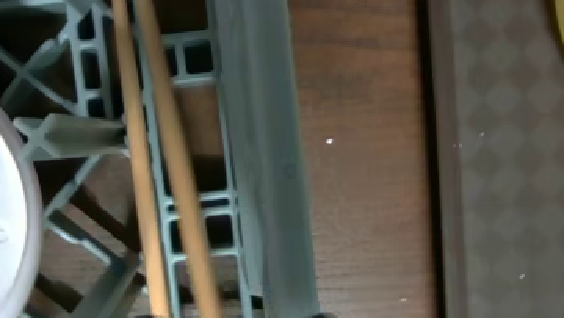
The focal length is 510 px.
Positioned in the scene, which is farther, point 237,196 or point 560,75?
point 560,75

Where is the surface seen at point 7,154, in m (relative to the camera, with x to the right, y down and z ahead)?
(-0.077, -0.001, 0.135)

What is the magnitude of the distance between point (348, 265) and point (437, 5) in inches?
4.51

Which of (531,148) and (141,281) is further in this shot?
(531,148)

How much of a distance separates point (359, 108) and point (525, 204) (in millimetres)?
82

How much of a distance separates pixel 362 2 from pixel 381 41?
0.018m

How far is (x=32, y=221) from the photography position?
139 millimetres

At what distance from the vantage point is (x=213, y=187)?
0.202 meters

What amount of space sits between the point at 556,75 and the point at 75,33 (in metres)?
0.198

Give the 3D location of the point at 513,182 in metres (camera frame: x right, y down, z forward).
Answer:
(0.097, 0.010, 0.226)

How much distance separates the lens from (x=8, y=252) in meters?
0.132

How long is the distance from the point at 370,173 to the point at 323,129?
0.089 ft

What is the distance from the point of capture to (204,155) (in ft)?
0.665

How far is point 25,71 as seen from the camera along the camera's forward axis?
0.602 ft

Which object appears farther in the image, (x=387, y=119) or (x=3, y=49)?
(x=387, y=119)

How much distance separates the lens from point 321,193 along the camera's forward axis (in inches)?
8.51

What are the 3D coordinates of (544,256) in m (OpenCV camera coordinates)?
(0.111, 0.041, 0.229)

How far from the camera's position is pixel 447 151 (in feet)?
0.728

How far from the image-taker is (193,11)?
202 millimetres

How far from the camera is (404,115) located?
0.719 feet

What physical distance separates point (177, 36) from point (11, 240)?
0.096 meters
